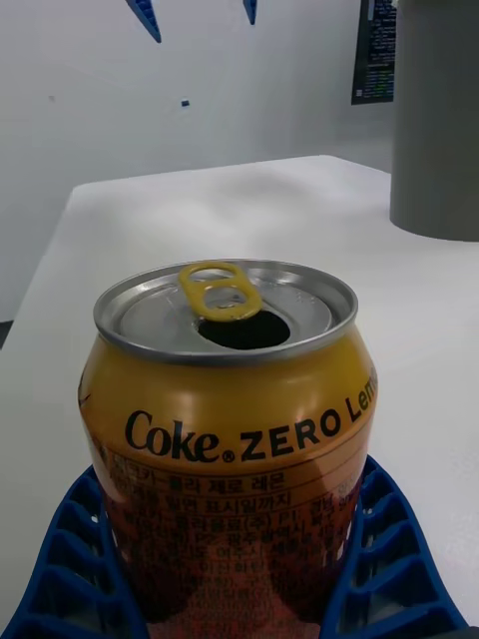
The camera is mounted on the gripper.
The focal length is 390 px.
Query: Quick one: depth of point [360, 37], in cm? Round it. Format: JSON
Result: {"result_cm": 158}
Query: closest to cam between point [94, 55] and point [442, 350]? Format: JSON
Result: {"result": "point [442, 350]"}
Query: Work out how far point [251, 195] is from the camera's viewpoint. Answer in cm. Round it. Format: JSON
Result: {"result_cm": 71}
Query: Depth of point [256, 50] from the viewer, in cm? Round it. Format: JSON
Result: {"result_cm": 160}
Query: In this picture, how far from the camera is point [179, 230], in cm? Round it. Format: JSON
Result: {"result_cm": 55}
Query: Camera-to-point [337, 258] range, in cm? Round it. Format: JSON
Result: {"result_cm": 44}
